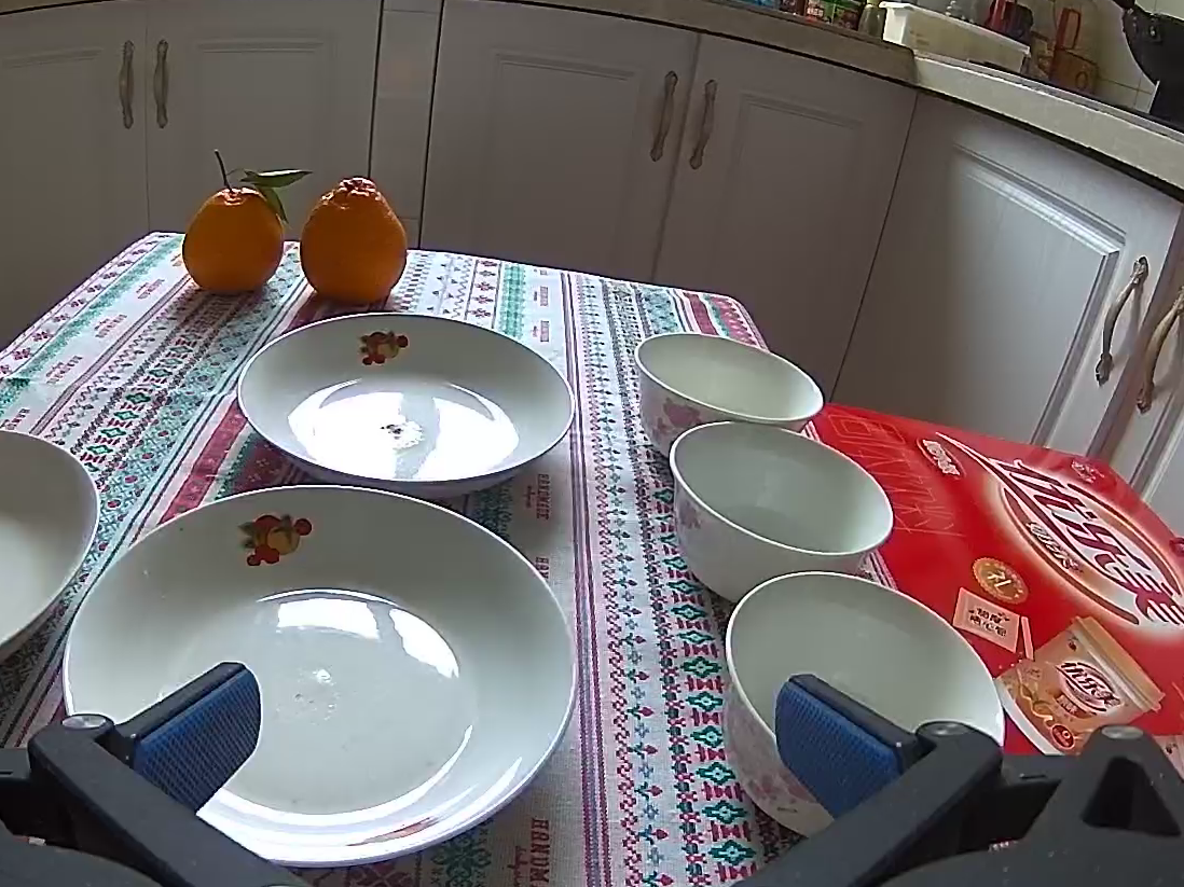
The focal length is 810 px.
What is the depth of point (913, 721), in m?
0.283
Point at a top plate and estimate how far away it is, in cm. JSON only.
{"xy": [425, 405], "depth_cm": 47.4}
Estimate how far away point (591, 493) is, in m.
0.426
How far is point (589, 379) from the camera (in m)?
0.534
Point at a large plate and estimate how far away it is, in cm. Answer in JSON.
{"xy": [407, 648], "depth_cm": 30.9}
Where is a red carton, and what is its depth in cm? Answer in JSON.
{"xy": [1089, 614], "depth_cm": 40.9}
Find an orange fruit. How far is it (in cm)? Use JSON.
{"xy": [353, 235], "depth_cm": 54.9}
